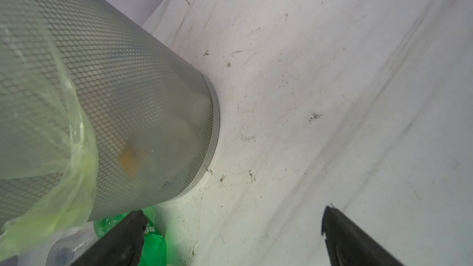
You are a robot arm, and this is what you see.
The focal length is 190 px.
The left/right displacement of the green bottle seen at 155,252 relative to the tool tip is 0.101 metres left.
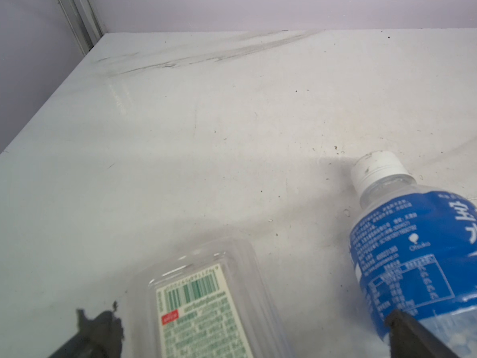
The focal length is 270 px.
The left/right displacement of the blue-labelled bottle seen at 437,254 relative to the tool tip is 0.070 metres right.
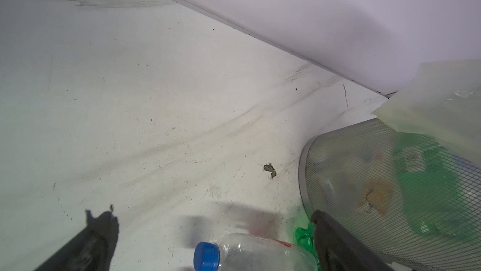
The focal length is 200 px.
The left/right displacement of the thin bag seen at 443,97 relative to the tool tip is 0.258 metres right.
